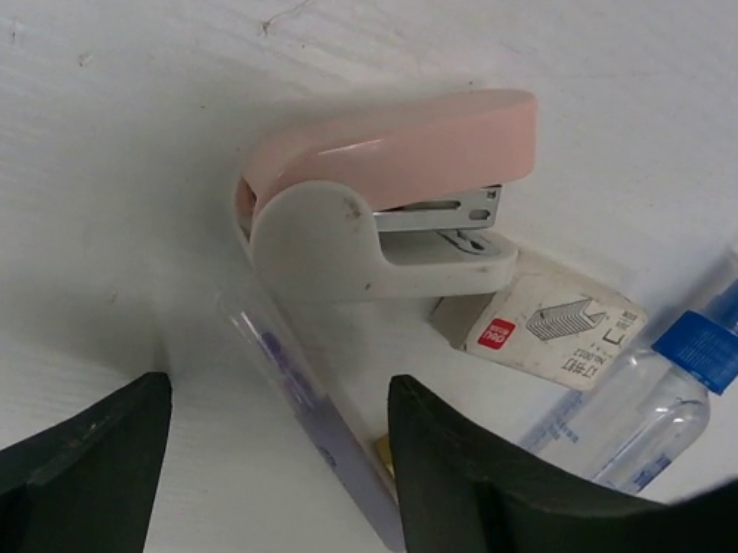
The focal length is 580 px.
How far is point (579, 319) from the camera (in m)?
0.15
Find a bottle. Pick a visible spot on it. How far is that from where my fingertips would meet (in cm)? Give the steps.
Where the fingertips would meet: pixel (275, 383), depth: about 14.9 cm
Bottle: pixel (616, 434), depth: about 17.3 cm
Forward = object depth - fingertip depth = 17.3 - 14.9 = 2.4 cm
Right of the fingertips: about 10.2 cm
Down from the fingertips: about 1.8 cm
Distance = sqrt(forward^2 + right^2 + down^2) = sqrt(2.4^2 + 10.2^2 + 1.8^2) = 10.6 cm
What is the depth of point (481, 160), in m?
0.11
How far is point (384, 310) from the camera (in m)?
0.15
